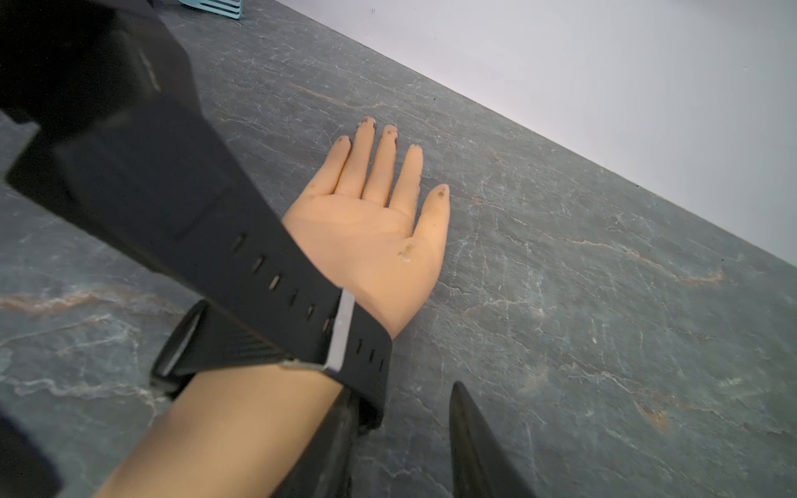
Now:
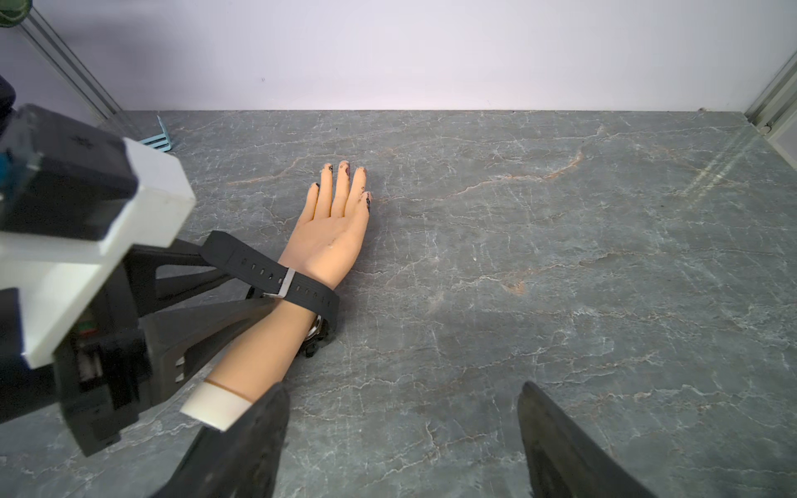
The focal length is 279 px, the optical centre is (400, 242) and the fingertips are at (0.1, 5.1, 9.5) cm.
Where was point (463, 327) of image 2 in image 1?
[576, 445]
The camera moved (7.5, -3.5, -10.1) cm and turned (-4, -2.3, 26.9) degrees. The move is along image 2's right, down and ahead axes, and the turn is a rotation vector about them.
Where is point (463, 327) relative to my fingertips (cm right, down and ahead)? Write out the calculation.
In image 1: (576, 445)
Lens distortion: small
Corrected for the turn = (576, 445) rotated by (4, 2.3, -26.9) degrees = (654, 322)
Shift in x = 654 - 463 = 191 px
Pixels from centre = 654 - 400 = 254 px
Depth = (focal length * move right - pixels from centre * move ahead) / shift = (279 * 7.5 - 254 * (-10.1)) / 191 = (2092.5 - (-2565.4)) / 191 = 4657.9 / 191 = 24.4 cm
Right of the camera: about 5.5 cm
Down from the camera: about 6.9 cm
From the fingertips = (right, down, depth) - fingertips = (5.5, 6.9, 24.4) - (0.1, 5.1, 9.5) = (5.4, 1.8, 14.9) cm
Between the fingers? no
